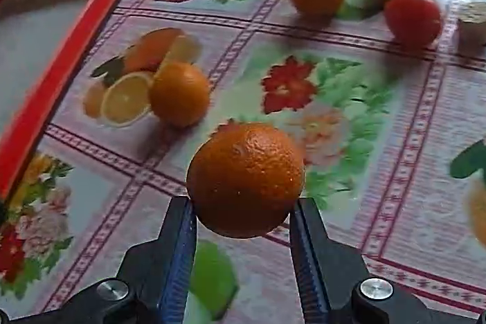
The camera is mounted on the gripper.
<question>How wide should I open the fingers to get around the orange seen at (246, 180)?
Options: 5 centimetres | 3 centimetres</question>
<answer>3 centimetres</answer>
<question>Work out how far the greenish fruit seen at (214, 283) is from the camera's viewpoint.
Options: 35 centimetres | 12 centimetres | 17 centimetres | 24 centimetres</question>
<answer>17 centimetres</answer>
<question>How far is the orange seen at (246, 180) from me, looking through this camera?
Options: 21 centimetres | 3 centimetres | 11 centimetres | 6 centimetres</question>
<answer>11 centimetres</answer>
